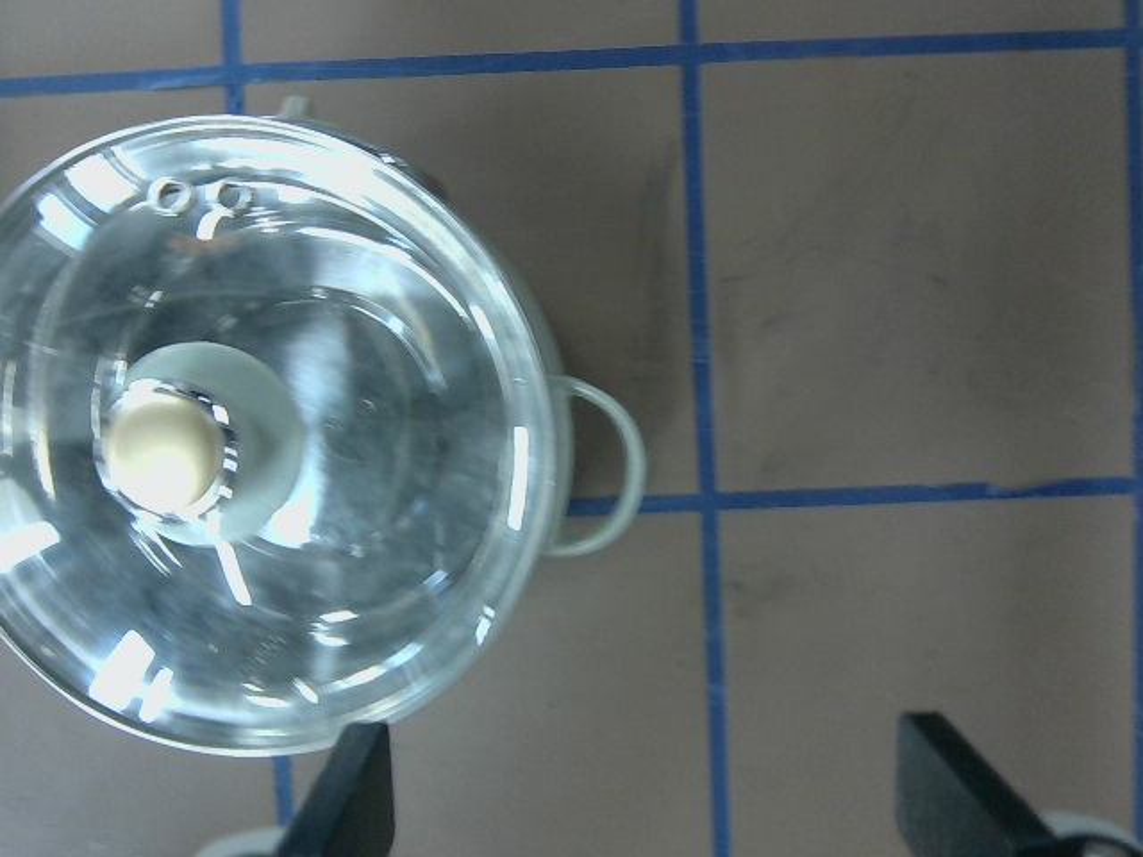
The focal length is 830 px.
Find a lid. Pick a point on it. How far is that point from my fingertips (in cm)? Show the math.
Where the fingertips would meet: at (638, 733), depth ≈ 16.0 cm
Lid: at (279, 445), depth ≈ 32.4 cm
Forward = object depth - fingertip depth = 32.4 - 16.0 = 16.4 cm
Right of the fingertips ≈ -13.0 cm
Down from the fingertips ≈ -5.1 cm
Total distance = √(forward² + right² + down²) = √(16.4² + (-13.0)² + (-5.1)²) = 21.5 cm
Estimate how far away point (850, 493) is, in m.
0.46
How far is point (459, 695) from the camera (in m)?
0.47
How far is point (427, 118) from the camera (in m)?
0.45
